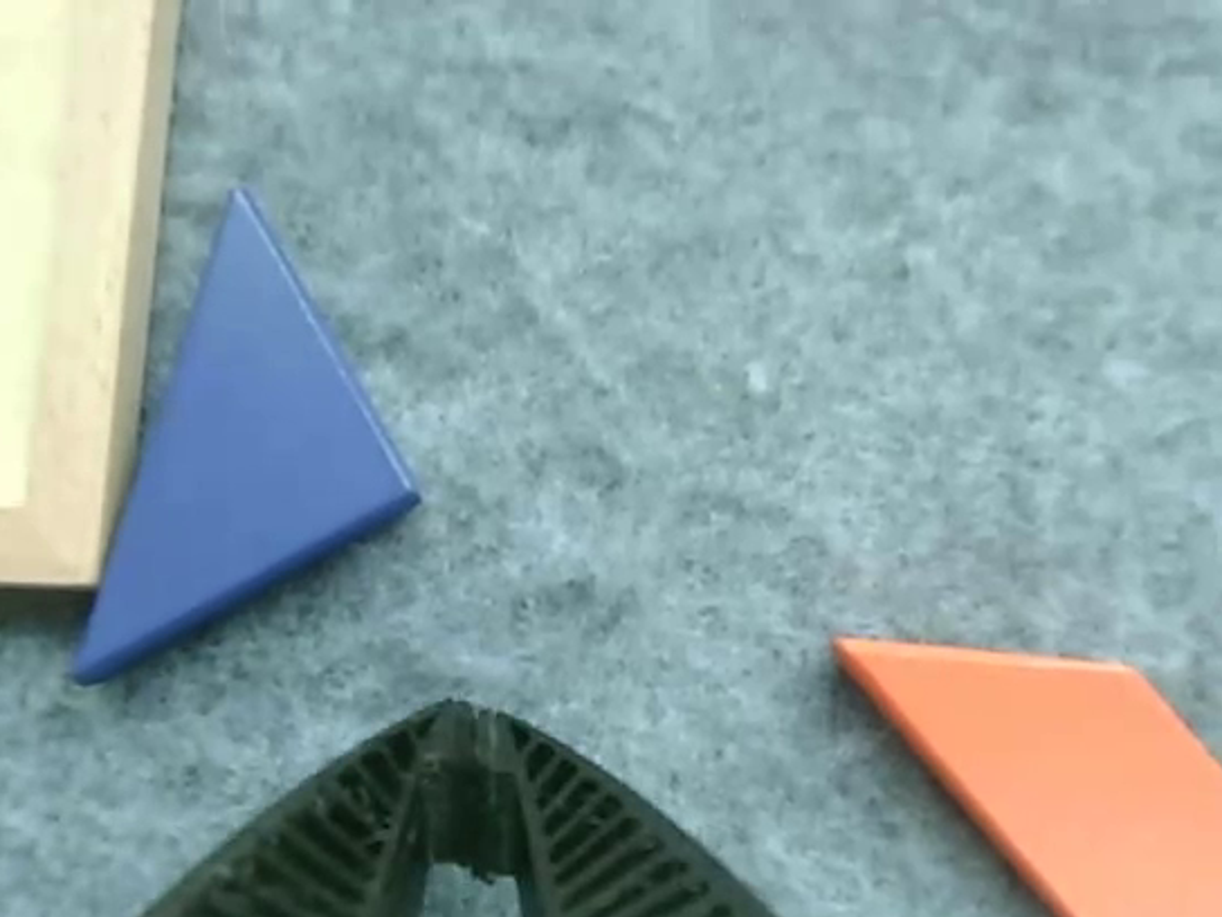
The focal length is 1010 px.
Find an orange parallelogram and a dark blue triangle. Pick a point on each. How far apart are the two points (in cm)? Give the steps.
Orange parallelogram: at (1054, 785), depth ≈ 12.3 cm
Dark blue triangle: at (236, 452), depth ≈ 12.6 cm
Offset in the image plane ≈ 10.8 cm
Depth offset = 12.6 − 12.3 = 0.3 cm
Total distance = √(offset in the image plane² + depth offset²) = √(10.8² + 0.3²) = 10.8 cm
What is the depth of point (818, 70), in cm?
14.4
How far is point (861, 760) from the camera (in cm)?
13.2
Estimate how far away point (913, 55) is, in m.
0.145
